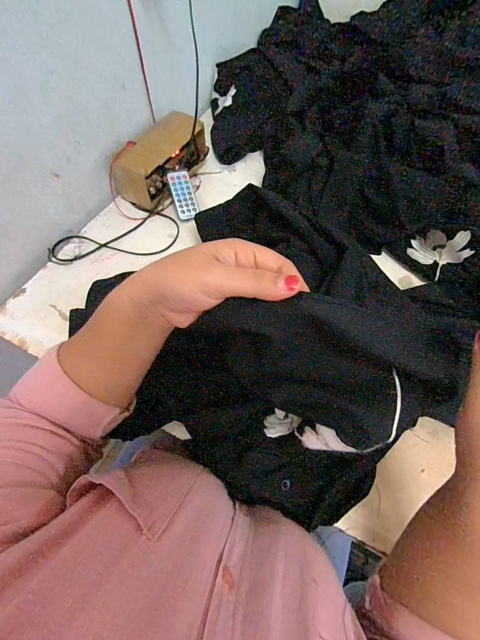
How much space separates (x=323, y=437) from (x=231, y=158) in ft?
1.845

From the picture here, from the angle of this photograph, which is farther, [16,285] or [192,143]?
[192,143]

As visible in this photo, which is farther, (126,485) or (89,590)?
(126,485)

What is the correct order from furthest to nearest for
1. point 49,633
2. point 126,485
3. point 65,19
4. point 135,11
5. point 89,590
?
point 135,11, point 65,19, point 126,485, point 89,590, point 49,633

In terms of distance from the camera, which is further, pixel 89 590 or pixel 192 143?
pixel 192 143

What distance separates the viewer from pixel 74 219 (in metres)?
0.462

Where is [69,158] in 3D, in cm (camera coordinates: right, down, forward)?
(-25.8, -24.4, 42.0)

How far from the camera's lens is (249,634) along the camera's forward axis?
0.569 ft

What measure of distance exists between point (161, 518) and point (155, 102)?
25.09 inches

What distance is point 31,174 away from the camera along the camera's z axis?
38.5 cm

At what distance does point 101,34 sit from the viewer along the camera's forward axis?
39.0 centimetres

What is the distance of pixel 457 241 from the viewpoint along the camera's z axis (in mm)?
408

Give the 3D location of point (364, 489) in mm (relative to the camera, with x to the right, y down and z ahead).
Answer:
(141, 192, 315)

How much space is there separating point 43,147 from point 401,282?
573 mm

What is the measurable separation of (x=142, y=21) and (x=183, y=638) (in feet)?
2.310

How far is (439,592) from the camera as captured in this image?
0.727 ft

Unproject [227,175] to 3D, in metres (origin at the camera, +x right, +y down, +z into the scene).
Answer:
(-0.026, -0.293, 0.561)

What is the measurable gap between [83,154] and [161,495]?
1.608ft

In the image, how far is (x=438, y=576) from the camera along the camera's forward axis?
0.225 meters

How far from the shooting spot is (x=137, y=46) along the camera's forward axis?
435mm

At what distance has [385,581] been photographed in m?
0.256

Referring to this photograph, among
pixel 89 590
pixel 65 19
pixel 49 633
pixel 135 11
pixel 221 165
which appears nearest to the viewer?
pixel 49 633
